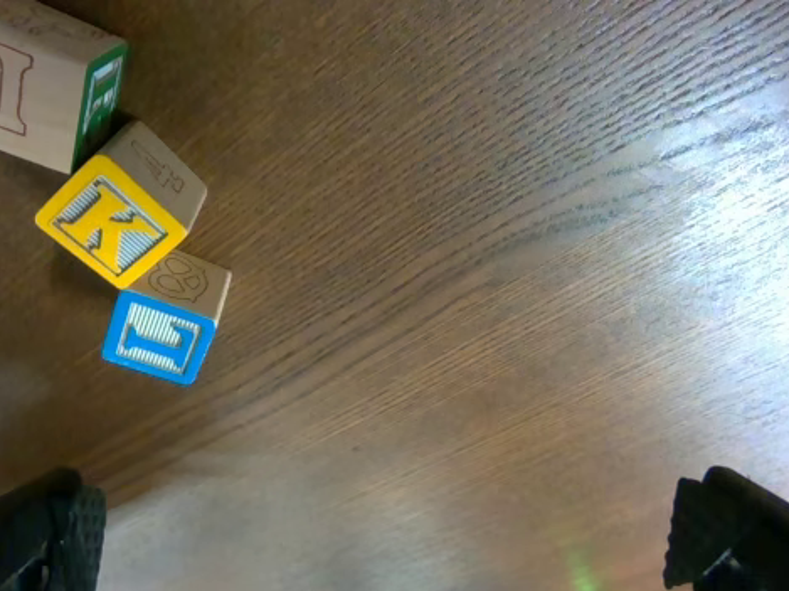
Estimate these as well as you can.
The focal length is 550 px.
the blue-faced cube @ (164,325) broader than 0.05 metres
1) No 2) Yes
1
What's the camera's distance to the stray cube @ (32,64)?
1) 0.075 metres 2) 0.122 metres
2
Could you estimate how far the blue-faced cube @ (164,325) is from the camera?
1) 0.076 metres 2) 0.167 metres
2
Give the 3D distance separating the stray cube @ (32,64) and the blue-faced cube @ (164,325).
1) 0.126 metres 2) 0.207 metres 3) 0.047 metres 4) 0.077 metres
4
